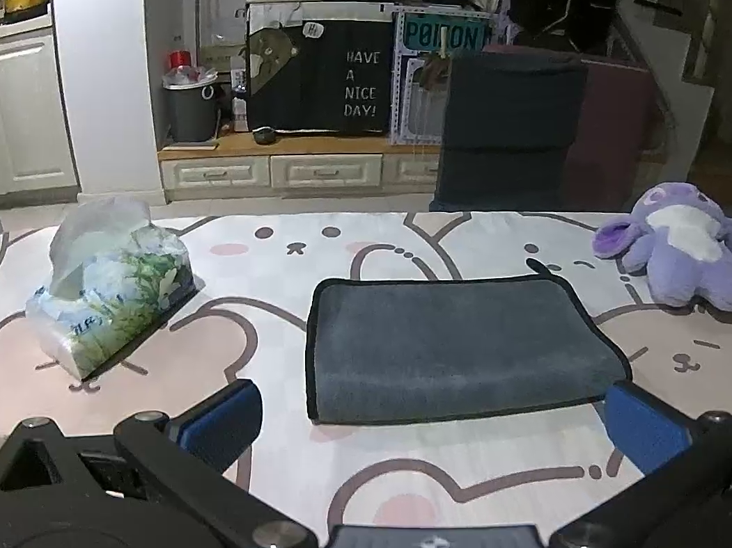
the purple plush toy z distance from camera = 59cm
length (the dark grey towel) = 30cm
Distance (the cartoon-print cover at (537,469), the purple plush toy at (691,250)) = 36cm
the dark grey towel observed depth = 49cm
